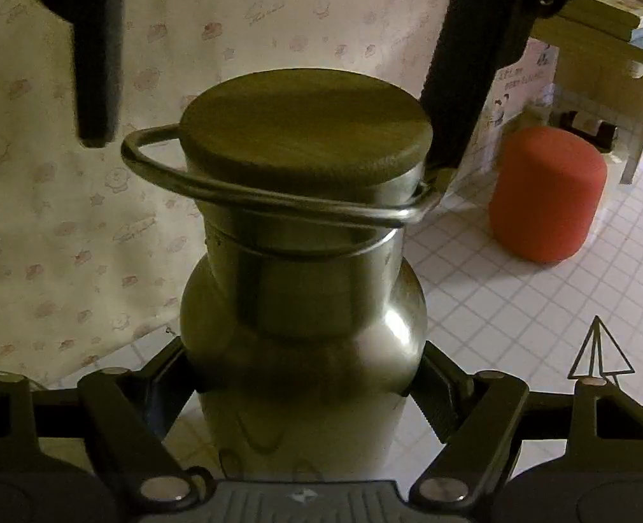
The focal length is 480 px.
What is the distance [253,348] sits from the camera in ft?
0.336

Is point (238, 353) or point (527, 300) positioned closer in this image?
point (238, 353)

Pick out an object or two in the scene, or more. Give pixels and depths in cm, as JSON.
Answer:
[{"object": "red cylinder", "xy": [547, 190], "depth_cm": 28.8}, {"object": "steel bottle", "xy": [298, 368], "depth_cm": 10.2}]

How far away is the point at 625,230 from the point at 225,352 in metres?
0.392

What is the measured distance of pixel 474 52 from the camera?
0.284 feet

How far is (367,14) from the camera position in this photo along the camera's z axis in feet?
0.823

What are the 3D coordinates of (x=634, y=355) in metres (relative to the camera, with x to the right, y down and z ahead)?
(0.208, 0.066, 0.265)

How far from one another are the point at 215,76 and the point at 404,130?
0.494 ft

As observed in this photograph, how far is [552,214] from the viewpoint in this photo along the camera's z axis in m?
0.295

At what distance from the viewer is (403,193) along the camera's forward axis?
0.282 ft

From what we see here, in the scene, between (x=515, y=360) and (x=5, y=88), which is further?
(x=515, y=360)

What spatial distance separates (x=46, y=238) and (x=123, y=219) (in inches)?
1.58

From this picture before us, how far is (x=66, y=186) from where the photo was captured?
0.189m

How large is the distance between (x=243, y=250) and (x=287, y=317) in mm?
17

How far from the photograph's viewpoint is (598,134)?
0.363m

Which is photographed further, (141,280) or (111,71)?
(141,280)

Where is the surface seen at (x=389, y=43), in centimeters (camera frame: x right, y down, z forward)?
(4.4, -13.6, 27.8)

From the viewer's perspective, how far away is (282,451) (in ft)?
0.394
